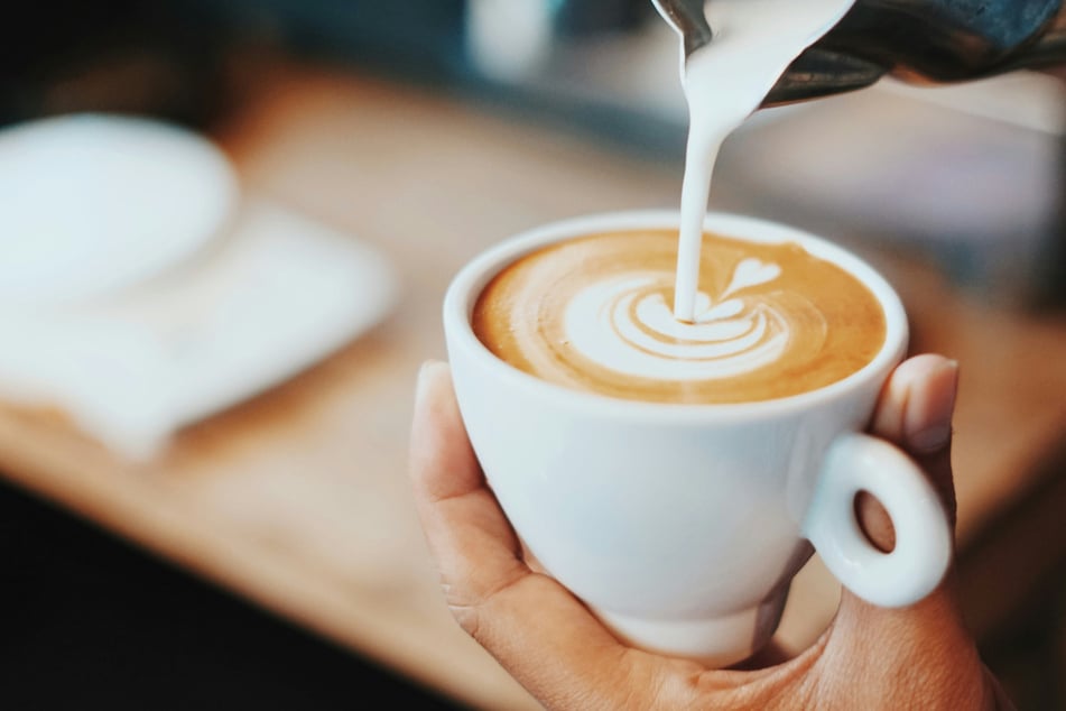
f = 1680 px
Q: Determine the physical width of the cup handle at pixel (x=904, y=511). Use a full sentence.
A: Side to side, the width of the cup handle at pixel (x=904, y=511) is about 34 millimetres.
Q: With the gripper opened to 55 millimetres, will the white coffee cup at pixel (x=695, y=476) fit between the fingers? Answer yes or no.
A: no
